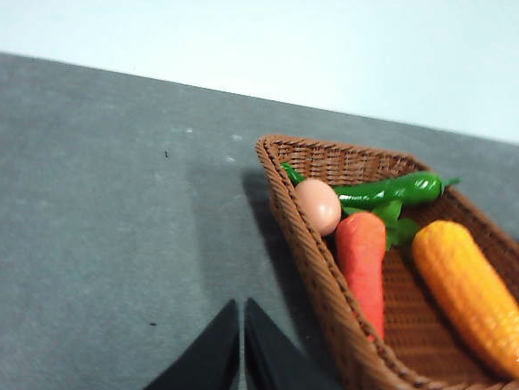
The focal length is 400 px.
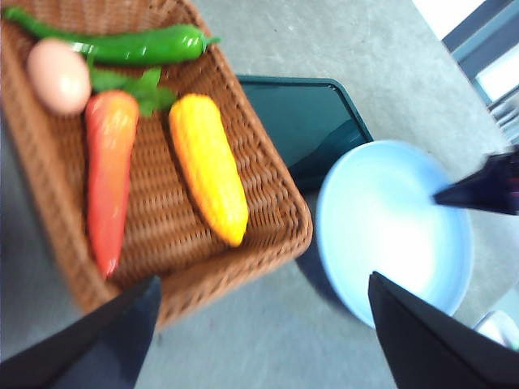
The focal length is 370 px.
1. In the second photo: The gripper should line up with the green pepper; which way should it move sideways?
Left.
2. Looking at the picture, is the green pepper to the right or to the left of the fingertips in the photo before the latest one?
Right.
